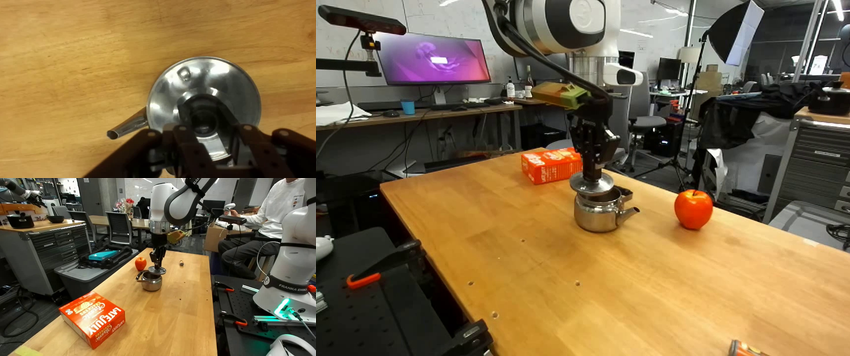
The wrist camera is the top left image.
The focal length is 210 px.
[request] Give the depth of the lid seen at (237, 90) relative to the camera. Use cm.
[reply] 16
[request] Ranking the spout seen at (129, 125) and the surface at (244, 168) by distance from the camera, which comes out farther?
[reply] spout seen at (129, 125)
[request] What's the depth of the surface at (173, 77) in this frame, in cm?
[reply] 17
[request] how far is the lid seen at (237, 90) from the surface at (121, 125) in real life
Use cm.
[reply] 14
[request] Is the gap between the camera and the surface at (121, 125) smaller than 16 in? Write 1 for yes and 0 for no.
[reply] 1
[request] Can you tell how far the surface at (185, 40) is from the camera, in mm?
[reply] 271
